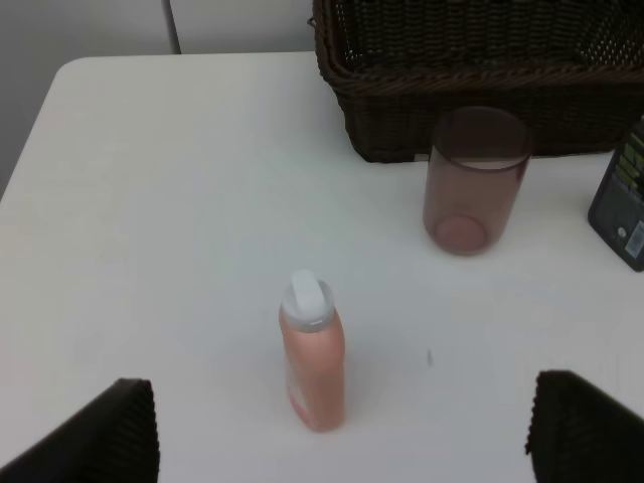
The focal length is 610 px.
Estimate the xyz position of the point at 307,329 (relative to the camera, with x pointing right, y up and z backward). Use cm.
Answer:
(-1.0, -4.4, -31.4)

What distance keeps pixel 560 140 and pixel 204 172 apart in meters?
0.307

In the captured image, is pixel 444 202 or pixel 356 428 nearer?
pixel 356 428

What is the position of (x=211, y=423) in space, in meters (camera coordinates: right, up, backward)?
(-0.073, -0.113, -0.388)

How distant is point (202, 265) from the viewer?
47.1 cm

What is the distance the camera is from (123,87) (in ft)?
2.030

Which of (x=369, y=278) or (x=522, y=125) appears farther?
(x=369, y=278)

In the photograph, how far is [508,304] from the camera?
442mm

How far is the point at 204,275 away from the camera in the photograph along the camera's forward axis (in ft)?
1.522

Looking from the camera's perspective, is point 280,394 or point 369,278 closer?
point 280,394

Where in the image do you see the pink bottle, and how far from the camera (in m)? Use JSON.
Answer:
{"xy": [314, 356], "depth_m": 0.319}

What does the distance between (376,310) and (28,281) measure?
0.261 meters

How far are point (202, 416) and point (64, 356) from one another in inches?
4.29

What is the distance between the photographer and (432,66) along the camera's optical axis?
0.618 metres

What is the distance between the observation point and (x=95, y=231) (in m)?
0.494

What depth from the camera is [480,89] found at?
458 mm

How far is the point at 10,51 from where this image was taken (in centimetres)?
67.1

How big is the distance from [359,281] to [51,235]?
24.9 cm
